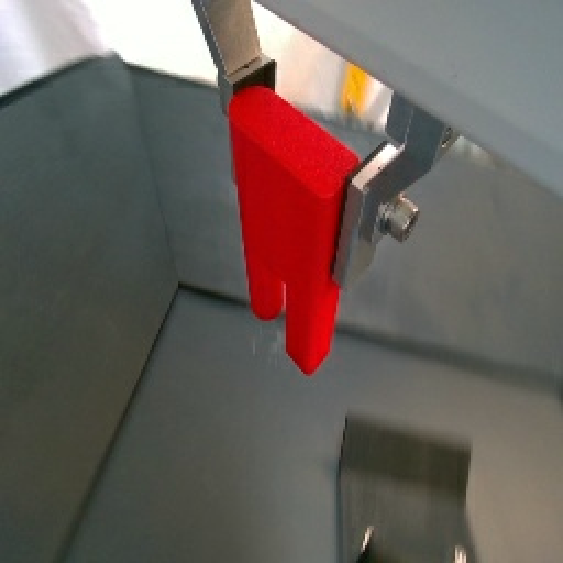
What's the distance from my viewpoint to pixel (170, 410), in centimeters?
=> Roughly 33.5 centimeters.
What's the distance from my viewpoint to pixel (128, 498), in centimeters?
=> Roughly 28.1 centimeters.
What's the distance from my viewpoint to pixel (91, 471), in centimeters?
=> Roughly 27.7 centimeters.
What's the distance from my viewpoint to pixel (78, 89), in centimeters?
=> Roughly 37.1 centimeters.
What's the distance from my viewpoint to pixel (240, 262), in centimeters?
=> Roughly 43.4 centimeters.
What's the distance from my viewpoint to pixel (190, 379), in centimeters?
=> Roughly 36.0 centimeters.
